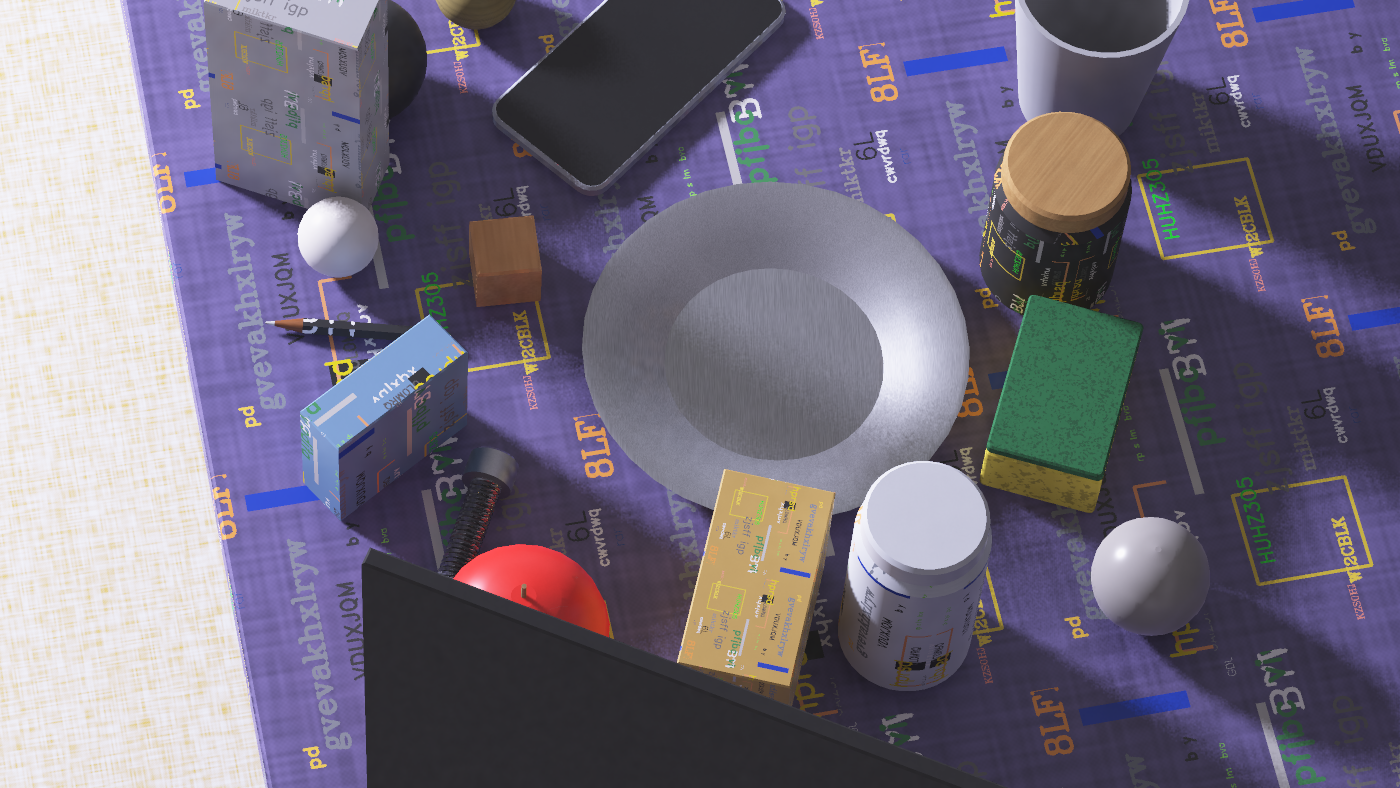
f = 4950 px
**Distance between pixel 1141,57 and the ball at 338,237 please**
about 0.40 m

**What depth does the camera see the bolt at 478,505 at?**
about 2.37 m

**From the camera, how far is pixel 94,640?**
about 3.14 m

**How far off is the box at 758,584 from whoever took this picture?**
about 2.29 m

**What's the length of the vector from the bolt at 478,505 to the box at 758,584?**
about 0.16 m

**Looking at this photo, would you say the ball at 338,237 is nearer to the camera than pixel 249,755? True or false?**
true

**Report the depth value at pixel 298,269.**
about 2.45 m

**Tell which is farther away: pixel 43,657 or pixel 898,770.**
pixel 43,657

